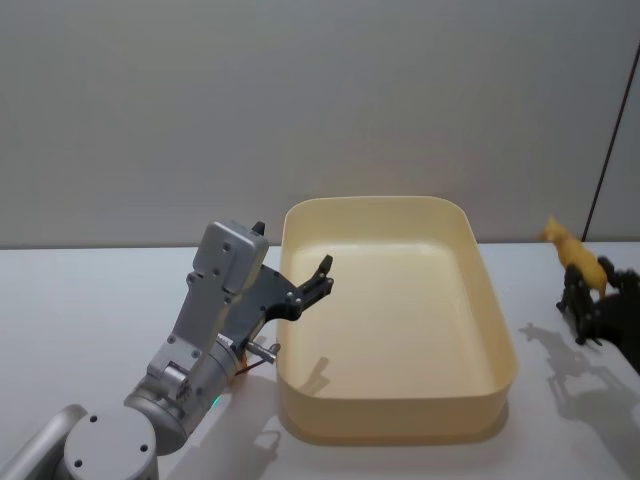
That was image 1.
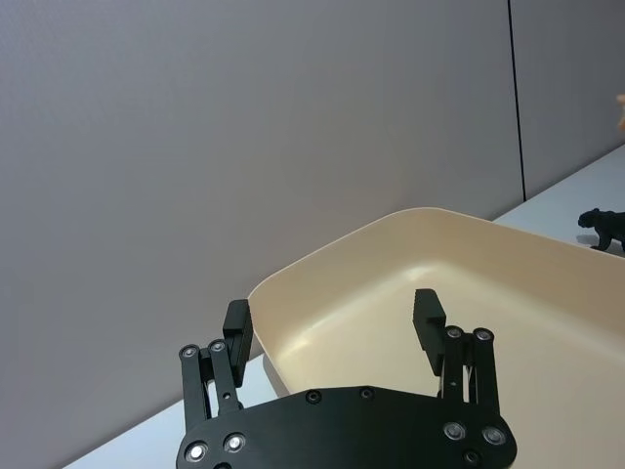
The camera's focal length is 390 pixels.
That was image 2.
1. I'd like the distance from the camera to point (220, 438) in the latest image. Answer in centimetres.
11.2cm
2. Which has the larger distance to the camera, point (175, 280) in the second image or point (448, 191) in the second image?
point (448, 191) in the second image
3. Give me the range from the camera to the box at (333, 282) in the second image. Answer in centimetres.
42.7cm
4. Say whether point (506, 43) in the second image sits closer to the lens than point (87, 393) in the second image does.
no
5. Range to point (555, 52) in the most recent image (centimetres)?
52.2cm
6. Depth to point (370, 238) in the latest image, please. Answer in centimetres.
44.1cm
